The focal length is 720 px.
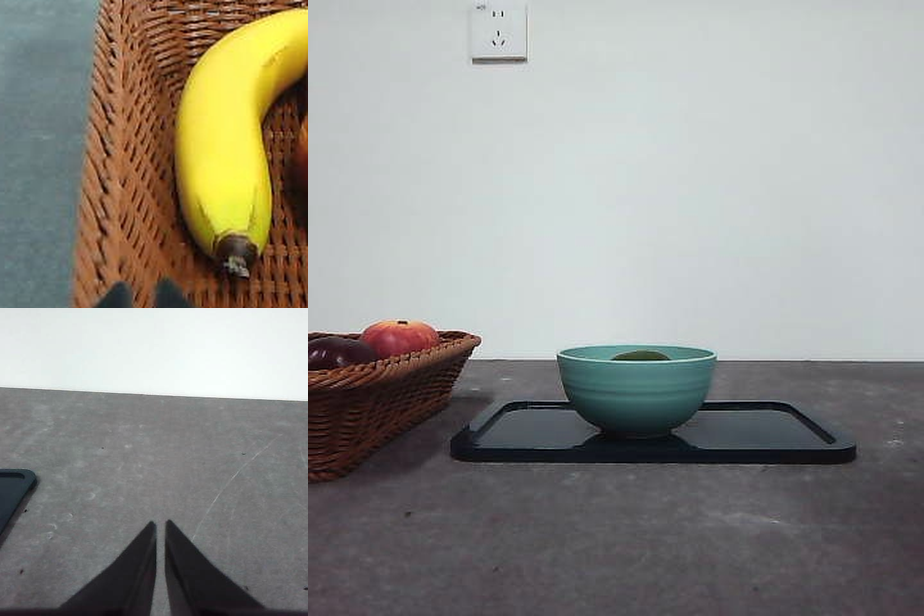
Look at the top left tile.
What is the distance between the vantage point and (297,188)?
0.296 meters

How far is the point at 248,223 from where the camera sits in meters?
0.256

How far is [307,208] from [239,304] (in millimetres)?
65

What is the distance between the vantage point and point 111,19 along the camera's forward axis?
0.346 metres

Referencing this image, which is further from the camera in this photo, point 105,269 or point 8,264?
point 8,264

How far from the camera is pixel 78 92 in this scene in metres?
0.401

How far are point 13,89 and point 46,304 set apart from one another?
0.531 feet

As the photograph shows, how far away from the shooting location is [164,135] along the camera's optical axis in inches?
13.57

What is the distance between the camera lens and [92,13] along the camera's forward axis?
491 mm

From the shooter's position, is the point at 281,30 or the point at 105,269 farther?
the point at 281,30

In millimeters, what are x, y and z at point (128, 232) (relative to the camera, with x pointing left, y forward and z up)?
(9, 236, -26)

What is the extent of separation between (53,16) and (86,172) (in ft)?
0.856

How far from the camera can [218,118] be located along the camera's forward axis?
0.297 m

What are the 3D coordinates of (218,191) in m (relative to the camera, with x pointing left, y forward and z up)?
(-0.023, 0.264, -0.014)

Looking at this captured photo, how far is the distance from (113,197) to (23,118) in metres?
0.158

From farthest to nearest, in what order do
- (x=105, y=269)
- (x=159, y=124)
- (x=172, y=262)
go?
(x=159, y=124)
(x=172, y=262)
(x=105, y=269)

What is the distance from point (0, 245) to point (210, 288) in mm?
89

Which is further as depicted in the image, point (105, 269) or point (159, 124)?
point (159, 124)

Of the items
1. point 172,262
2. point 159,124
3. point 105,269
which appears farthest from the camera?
point 159,124

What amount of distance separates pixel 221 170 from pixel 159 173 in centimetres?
4.2

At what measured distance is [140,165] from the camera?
283 millimetres

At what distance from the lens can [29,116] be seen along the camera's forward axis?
0.378 meters

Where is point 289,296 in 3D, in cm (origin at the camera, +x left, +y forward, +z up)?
(-5.1, 27.4, -5.3)
